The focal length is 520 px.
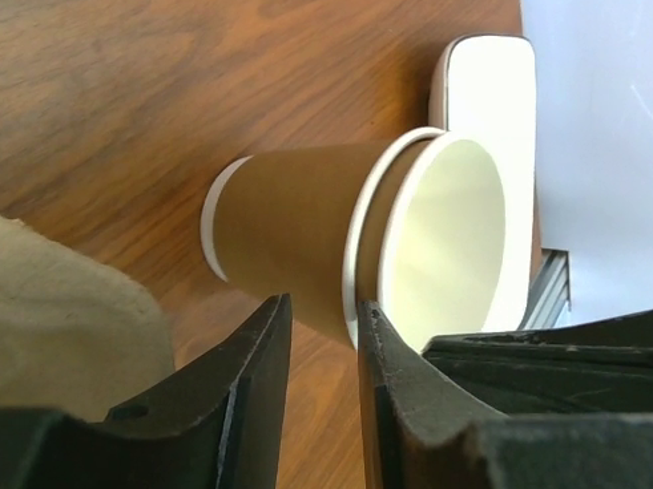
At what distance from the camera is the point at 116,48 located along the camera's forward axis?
182mm

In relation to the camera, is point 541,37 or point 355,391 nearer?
point 355,391

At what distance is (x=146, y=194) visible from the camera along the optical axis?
7.88 inches

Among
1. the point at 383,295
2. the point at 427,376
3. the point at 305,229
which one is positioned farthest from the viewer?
the point at 305,229

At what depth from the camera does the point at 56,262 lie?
109 millimetres

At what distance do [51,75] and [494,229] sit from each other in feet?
0.56

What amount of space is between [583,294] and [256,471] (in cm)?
66.2

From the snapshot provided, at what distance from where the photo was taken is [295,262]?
17.5cm

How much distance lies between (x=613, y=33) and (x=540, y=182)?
0.19m

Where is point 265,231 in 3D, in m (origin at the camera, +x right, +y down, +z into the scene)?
(-0.022, -0.005, 0.187)

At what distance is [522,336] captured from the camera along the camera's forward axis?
0.14 meters

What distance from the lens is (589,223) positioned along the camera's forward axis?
59.7 cm

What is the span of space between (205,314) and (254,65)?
0.11 meters

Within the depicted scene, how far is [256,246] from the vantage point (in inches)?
7.60

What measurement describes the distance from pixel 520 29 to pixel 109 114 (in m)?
0.39

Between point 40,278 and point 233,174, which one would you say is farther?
point 233,174

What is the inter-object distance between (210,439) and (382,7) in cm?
28.0

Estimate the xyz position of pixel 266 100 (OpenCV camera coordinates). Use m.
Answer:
(-0.027, -0.067, 0.237)

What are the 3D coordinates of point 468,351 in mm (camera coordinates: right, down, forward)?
(40, 30, 146)

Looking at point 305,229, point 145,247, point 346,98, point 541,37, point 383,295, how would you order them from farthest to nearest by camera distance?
point 541,37
point 346,98
point 145,247
point 305,229
point 383,295

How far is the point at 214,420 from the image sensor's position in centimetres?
7.2

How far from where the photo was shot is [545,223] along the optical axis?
24.87 inches

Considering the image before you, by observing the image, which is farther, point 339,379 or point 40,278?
point 339,379
